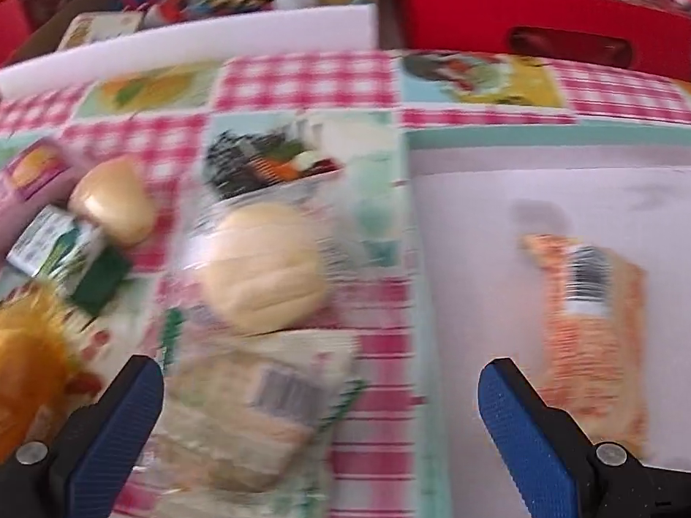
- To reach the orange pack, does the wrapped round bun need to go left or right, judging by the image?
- Right
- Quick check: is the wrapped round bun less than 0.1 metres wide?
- Yes
